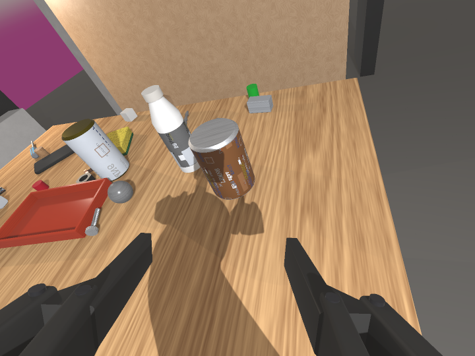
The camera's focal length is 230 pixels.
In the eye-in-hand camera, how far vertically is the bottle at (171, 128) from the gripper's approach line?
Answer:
up: 2.4 inches
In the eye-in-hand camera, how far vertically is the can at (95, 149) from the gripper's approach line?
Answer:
up: 0.8 inches
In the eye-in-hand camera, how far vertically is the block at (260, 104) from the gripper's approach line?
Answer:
up: 4.3 inches
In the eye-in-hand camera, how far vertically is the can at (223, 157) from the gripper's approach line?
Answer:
up: 0.9 inches
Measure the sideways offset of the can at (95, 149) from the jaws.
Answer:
left: 10.3 inches
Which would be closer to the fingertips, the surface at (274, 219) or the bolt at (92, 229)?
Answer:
the surface at (274, 219)
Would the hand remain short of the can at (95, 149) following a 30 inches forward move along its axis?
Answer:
no
